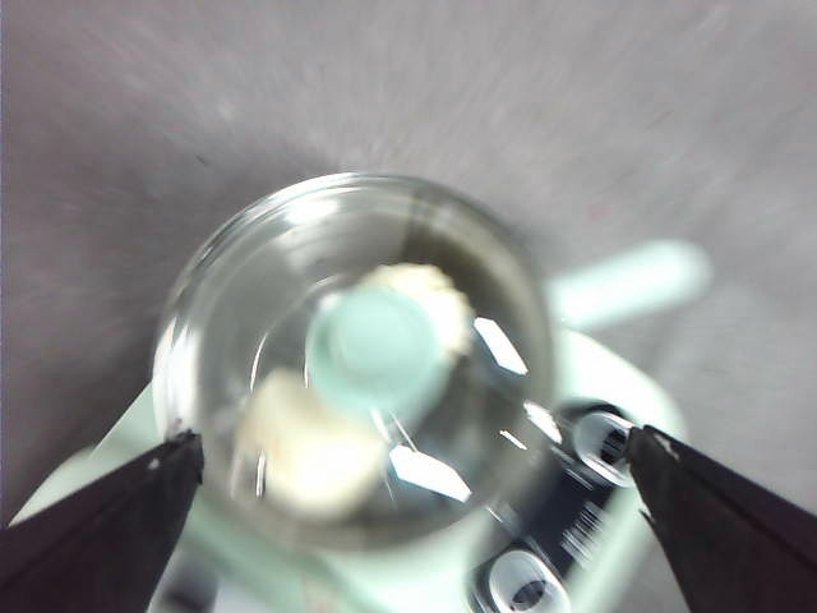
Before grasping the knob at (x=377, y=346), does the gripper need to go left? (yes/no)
Yes.
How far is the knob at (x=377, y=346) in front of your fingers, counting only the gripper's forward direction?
About 6.3 centimeters.
